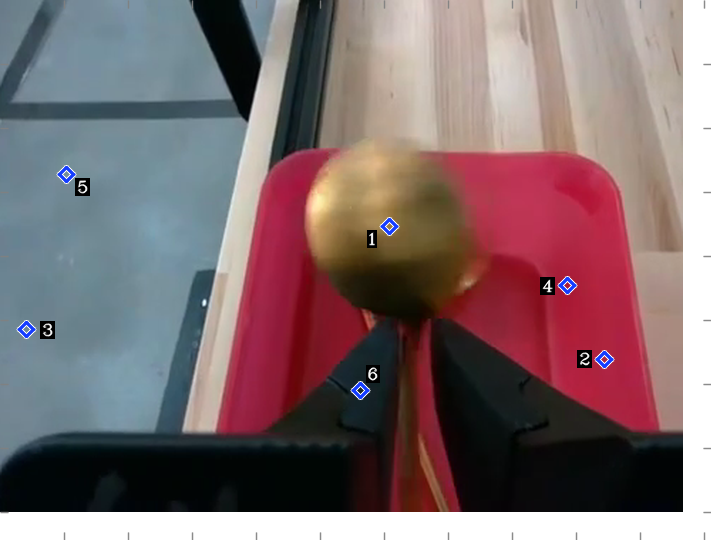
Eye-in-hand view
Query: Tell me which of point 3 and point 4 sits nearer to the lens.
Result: Point 4.
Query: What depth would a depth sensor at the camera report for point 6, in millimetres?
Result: Approximately 68 mm.
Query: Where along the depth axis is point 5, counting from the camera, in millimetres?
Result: Approximately 1392 mm.
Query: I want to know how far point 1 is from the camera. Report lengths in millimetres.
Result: Approximately 96 mm.
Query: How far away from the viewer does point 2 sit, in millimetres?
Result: Approximately 154 mm.
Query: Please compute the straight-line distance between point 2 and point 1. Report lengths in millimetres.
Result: Approximately 108 mm.
